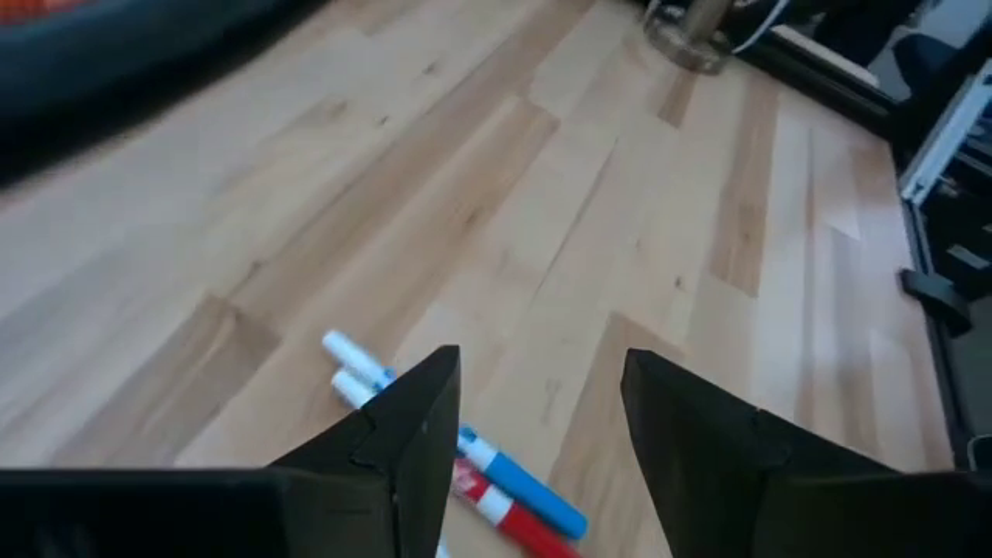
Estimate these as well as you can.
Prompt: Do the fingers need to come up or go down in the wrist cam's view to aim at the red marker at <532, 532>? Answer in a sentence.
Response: Move down in the image.

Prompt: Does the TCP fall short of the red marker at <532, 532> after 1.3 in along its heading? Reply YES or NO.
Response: YES

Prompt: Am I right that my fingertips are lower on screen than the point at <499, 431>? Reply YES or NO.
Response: NO.

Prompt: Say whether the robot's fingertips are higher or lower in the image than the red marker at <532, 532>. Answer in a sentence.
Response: In the image, the robot's fingertips appear higher than the red marker at <532, 532>.

